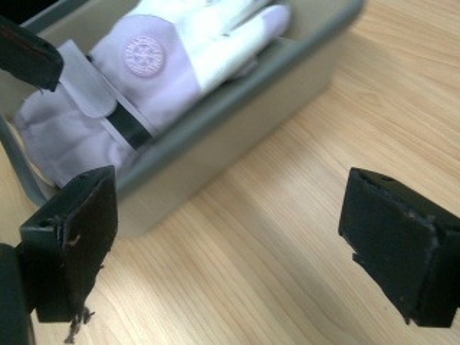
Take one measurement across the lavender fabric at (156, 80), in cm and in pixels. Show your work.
Actual size ~ 8.7 cm
Edges: (113, 27), (183, 113)
Size in pixels = sqrt((183 - 113)**2 + (113 - 27)**2) = 111 px
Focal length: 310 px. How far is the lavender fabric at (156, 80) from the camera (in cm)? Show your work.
Distance = focal length * actual size / size in pixels = 310 * 8.7 / 111 = 24.3 cm
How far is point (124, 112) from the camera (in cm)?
22.3
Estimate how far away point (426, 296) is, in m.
0.067
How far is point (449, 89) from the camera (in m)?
0.258
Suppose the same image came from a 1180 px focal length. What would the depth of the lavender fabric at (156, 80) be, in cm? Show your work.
Distance = focal length * actual size / size in pixels = 1180 * 8.7 / 111 = 92.5 cm
